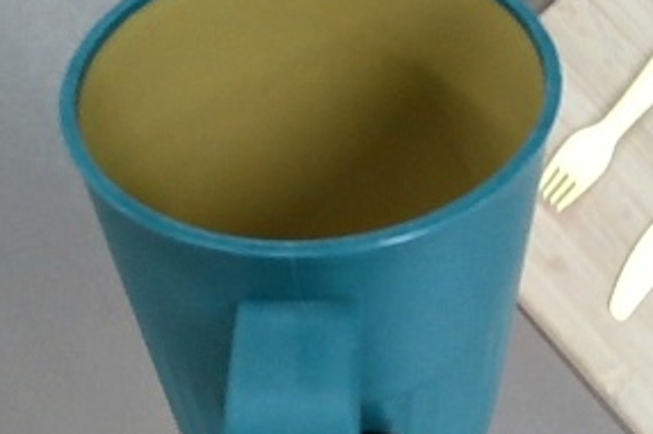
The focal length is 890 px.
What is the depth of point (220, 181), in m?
0.190
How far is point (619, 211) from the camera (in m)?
0.499
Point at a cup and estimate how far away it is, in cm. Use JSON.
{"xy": [307, 124], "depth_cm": 18.9}
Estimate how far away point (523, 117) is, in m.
0.150
